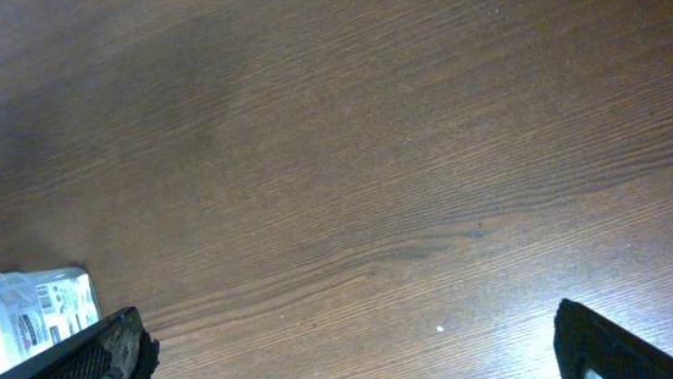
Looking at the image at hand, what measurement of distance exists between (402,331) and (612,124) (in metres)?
0.239

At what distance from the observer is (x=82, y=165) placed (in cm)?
36.6

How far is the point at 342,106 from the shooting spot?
34.2 cm

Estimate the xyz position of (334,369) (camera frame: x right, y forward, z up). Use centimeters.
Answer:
(-0.2, 33.1, -15.0)

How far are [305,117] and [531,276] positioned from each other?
0.746ft

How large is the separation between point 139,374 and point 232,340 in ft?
0.895

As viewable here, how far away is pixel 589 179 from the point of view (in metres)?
0.317

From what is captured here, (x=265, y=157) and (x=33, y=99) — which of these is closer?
(x=265, y=157)

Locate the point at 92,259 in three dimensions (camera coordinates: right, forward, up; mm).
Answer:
(-224, 360, -64)

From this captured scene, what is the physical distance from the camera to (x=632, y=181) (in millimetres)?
313

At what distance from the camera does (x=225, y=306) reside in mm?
344

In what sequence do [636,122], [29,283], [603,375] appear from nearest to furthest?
[603,375] < [29,283] < [636,122]

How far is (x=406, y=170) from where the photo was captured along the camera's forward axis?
333mm

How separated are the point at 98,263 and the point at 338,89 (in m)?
0.269

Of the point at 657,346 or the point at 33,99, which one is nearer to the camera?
the point at 657,346

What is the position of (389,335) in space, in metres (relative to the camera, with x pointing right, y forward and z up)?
(0.043, 0.327, -0.120)

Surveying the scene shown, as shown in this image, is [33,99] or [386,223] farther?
[33,99]

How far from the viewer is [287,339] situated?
0.336 meters

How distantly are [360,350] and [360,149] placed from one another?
16.7 centimetres

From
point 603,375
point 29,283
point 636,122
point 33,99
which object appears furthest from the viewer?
point 33,99

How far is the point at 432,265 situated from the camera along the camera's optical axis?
1.071 feet

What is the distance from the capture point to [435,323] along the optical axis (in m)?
0.324

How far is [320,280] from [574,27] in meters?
0.298
